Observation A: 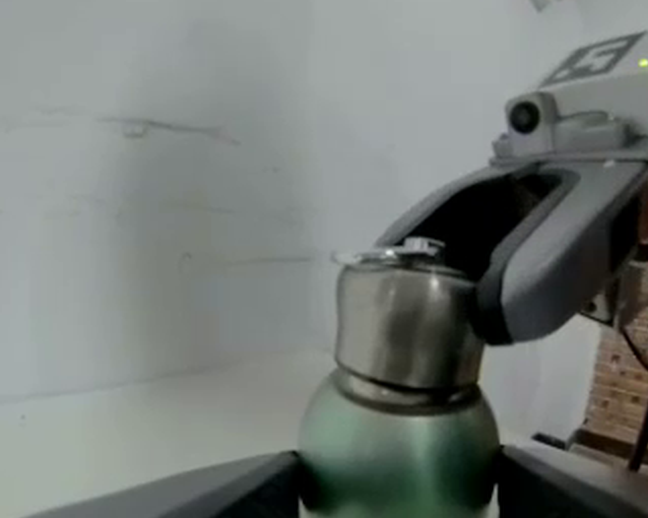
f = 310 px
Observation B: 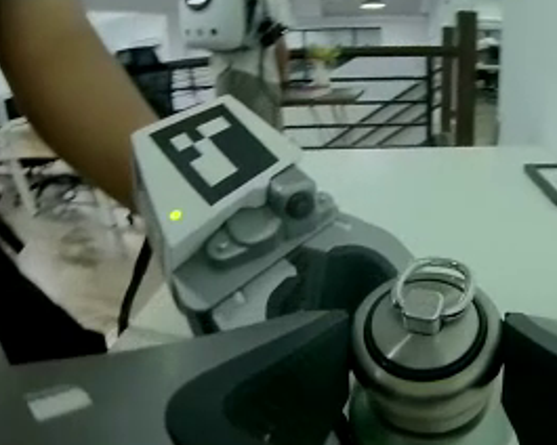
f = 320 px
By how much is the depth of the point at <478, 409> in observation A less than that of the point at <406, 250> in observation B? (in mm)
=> 121 millimetres
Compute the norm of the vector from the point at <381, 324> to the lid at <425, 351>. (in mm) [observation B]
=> 17 millimetres
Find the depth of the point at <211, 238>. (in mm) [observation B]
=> 176 millimetres
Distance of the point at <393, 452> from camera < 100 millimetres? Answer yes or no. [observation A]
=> yes
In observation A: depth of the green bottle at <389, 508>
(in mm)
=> 60 millimetres
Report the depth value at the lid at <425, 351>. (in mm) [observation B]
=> 84 millimetres
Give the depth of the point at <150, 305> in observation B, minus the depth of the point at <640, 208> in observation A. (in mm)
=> 301 millimetres
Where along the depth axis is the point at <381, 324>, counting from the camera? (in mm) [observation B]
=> 97 millimetres
